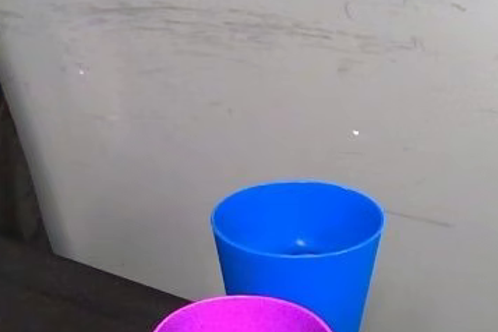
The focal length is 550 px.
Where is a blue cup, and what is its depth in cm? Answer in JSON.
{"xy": [296, 242], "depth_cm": 23.2}
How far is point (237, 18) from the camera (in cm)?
60.2
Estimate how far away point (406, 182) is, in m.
0.579
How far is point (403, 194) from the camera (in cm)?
58.9
